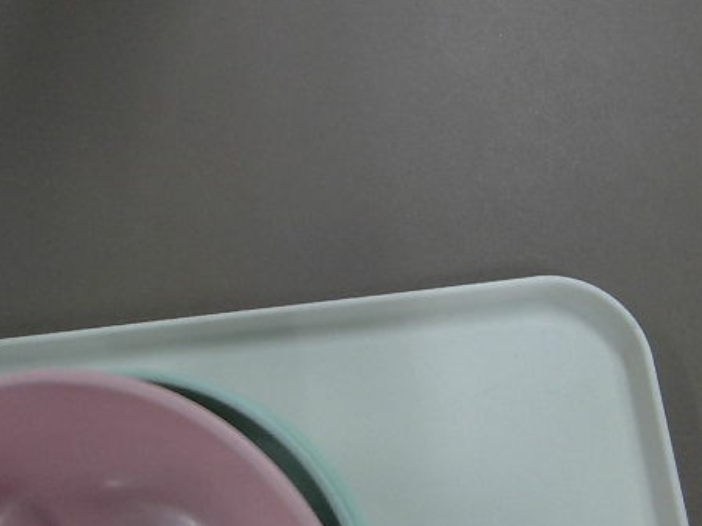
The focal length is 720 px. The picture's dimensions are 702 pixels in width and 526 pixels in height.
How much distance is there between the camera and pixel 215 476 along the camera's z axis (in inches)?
8.05

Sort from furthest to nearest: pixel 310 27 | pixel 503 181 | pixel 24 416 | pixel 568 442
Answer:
pixel 310 27, pixel 503 181, pixel 568 442, pixel 24 416

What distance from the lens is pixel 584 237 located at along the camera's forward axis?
0.947 ft

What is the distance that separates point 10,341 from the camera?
0.27 metres

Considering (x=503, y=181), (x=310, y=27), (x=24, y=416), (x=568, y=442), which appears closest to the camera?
(x=24, y=416)

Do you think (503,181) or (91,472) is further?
(503,181)

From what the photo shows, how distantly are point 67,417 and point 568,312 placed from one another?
18.3cm

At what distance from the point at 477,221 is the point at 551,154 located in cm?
4.1

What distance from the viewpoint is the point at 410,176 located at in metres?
0.30

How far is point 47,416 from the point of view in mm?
192

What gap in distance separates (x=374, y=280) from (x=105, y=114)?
0.14 meters

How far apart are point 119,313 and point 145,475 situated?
9.3 cm

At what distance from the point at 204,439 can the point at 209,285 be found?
0.332ft

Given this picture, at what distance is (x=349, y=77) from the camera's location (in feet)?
1.01

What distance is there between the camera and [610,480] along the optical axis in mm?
264

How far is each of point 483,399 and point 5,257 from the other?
7.98 inches

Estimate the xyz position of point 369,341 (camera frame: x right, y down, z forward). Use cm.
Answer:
(0.7, 3.1, 27.9)

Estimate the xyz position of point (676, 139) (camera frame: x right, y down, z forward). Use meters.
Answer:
(0.129, -0.049, 0.298)

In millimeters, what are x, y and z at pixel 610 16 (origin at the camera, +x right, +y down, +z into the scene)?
(108, -103, 312)

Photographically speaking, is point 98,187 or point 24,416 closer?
point 24,416

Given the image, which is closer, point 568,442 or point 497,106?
point 568,442

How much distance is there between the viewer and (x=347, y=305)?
279 millimetres

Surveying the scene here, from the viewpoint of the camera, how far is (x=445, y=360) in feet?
0.91
